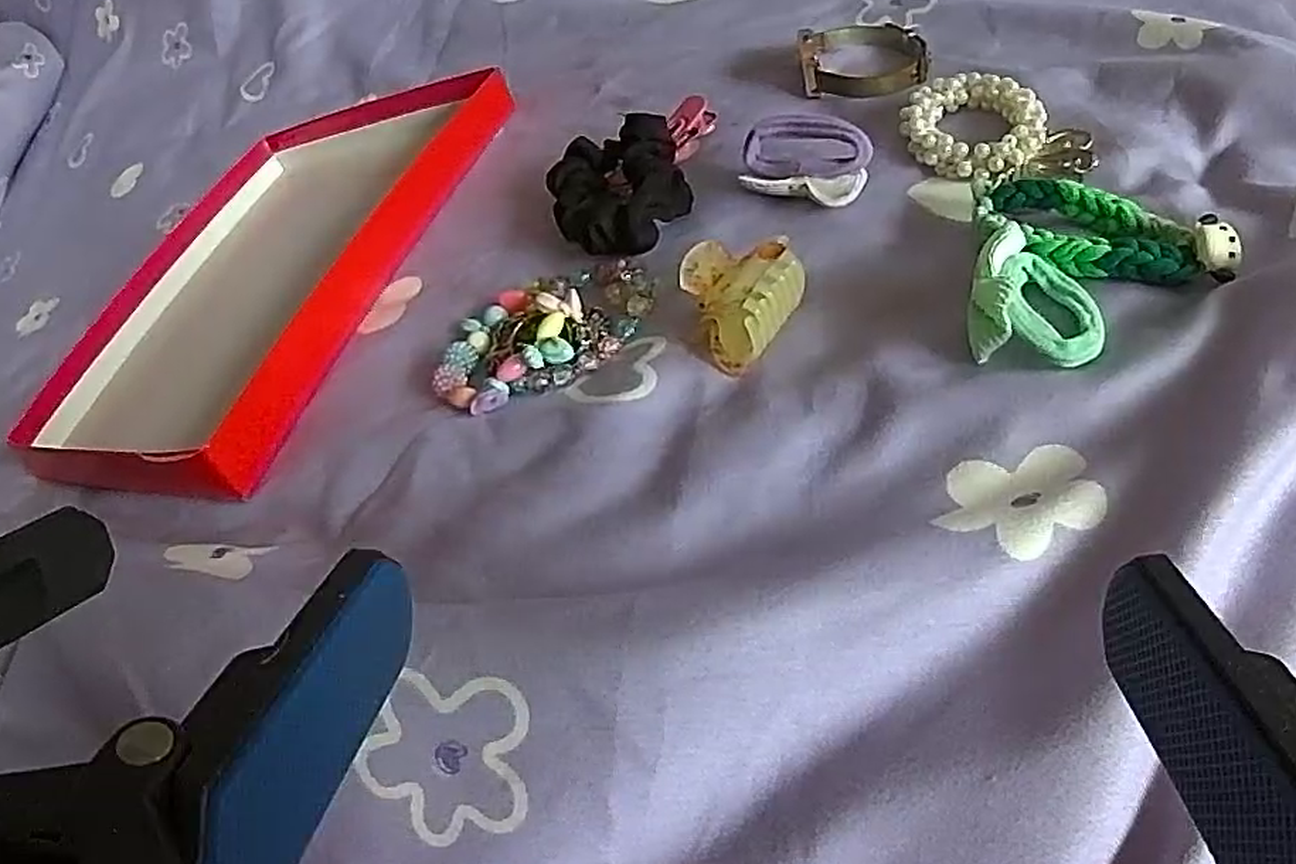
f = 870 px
- the jewelry at (1003,95) distance from the black scrunchie at (609,191) (cm): 16.3
- the jewelry at (1003,95) est. width (cm): 5.6
